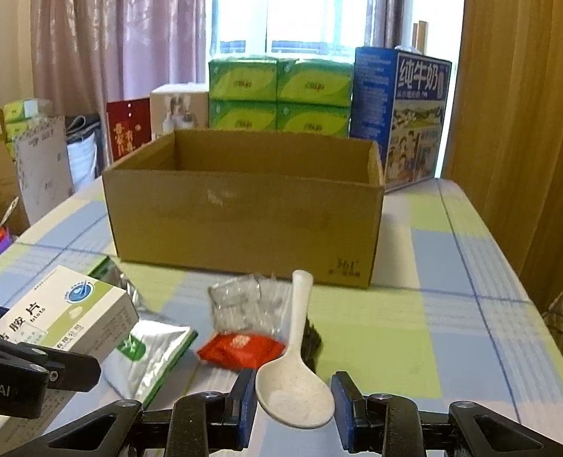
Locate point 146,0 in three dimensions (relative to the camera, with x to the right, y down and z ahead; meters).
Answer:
(-0.612, -1.073, 1.443)

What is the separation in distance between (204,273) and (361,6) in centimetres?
153.7

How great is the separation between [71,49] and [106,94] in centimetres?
36.8

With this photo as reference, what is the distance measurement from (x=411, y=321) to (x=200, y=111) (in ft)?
1.833

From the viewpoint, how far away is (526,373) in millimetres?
311

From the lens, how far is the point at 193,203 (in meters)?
0.433

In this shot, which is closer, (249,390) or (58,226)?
(249,390)

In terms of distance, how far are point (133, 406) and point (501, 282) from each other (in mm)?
516

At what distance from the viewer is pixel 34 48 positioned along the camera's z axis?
1574mm

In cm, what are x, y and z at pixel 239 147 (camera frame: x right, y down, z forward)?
(-6.9, -13.4, 61.5)

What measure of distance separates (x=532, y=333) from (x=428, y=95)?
51.8cm

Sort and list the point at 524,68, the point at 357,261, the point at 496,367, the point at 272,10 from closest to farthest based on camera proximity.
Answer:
the point at 496,367, the point at 357,261, the point at 524,68, the point at 272,10

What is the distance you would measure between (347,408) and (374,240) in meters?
0.341

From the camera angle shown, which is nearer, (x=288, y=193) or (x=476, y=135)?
(x=288, y=193)

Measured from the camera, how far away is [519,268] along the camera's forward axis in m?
0.899

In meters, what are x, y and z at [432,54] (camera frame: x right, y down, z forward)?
(0.427, -0.522, 0.961)

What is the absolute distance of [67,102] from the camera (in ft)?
5.693

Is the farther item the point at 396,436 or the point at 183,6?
the point at 183,6

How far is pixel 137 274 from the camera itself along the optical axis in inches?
18.40

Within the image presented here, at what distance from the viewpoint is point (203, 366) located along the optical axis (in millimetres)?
325

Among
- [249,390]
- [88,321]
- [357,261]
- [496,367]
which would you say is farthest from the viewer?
[357,261]

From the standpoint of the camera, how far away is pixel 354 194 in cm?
39.5

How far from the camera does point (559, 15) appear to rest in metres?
0.556
